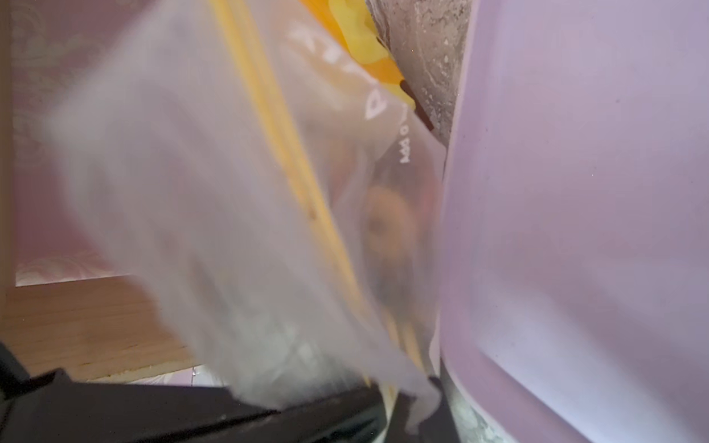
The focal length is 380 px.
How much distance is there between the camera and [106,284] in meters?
0.565

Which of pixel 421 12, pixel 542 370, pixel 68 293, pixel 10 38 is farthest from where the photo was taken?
pixel 68 293

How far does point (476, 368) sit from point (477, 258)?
37 mm

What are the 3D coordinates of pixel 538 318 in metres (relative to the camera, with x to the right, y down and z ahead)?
(0.061, 0.029, 0.121)

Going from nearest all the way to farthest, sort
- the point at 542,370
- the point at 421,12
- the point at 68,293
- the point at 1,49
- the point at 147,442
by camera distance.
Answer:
the point at 147,442
the point at 542,370
the point at 421,12
the point at 1,49
the point at 68,293

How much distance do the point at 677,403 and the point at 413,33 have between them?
164mm

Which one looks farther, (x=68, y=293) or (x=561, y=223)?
(x=68, y=293)

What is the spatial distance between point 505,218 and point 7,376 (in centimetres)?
15.1

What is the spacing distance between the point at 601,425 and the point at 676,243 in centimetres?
5.3

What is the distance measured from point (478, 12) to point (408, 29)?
0.059 meters

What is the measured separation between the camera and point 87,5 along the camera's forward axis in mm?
477

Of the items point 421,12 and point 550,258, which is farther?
point 421,12

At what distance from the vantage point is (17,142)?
1.631 feet

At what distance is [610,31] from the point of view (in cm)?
9.4

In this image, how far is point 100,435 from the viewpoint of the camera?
0.098 metres

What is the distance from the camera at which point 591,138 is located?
0.331 feet

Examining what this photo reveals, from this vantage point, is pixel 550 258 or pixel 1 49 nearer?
pixel 550 258

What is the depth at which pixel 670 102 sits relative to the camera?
83 mm

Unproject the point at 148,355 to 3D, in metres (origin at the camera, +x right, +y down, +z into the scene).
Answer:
(-0.210, 0.128, 0.459)

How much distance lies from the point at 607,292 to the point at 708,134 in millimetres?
46

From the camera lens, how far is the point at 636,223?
3.63 inches

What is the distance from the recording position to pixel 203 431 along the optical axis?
10.1 centimetres

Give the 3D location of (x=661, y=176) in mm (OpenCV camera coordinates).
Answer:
(78, -10, 86)
